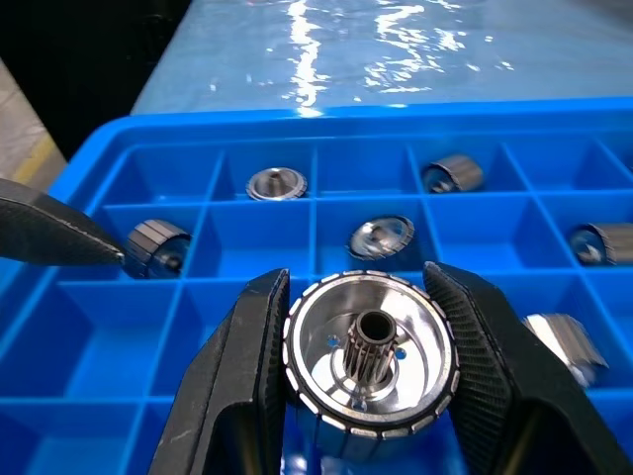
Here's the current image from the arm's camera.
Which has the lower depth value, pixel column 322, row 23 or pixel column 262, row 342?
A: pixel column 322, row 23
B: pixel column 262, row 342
B

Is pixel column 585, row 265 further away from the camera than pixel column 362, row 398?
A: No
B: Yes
B

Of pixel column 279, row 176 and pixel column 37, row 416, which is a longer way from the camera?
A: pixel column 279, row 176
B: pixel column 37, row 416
A

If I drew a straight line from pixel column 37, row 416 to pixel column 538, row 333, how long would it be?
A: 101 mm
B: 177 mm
B

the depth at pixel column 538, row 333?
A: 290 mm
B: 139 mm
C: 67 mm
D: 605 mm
B

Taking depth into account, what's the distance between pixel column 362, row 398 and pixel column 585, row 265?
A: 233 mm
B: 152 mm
B

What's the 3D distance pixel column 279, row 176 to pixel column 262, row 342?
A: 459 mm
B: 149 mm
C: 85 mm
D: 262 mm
B

